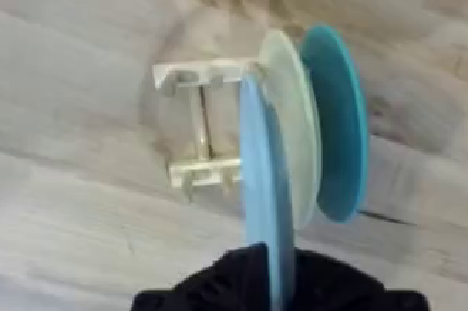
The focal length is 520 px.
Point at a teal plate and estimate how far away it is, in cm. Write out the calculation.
Location: (339, 117)
Endpoints: (326, 26), (348, 218)
Size in pixels = √((348 − 326)² + (218 − 26)²) = 193 px
Real size ≈ 10.3 cm
Distance from the camera = focal length × real size / size in pixels = 520 × 10.3 / 193 = 27.8 cm
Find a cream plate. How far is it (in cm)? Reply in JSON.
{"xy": [295, 124], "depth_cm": 27.6}
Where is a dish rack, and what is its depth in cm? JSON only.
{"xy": [199, 131], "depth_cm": 36.0}
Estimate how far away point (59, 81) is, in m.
0.344
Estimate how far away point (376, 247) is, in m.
0.412
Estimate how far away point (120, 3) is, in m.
0.331
